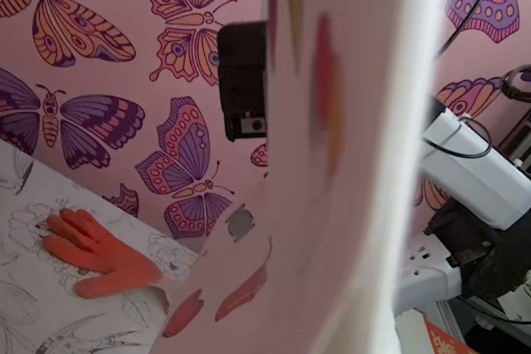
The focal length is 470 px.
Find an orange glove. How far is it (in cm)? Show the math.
Pixel: (79, 242)
Opposite edges: (48, 226), (130, 289)
Span in the image = sqrt((130 - 48)**2 + (289 - 226)**2) = 103 px
Real span ~ 14.5 cm
Depth = focal length * real span / span in the image = 470 * 14.5 / 103 = 66.2 cm
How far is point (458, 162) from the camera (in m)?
0.41
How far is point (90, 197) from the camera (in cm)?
77.3
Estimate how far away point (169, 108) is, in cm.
76.0
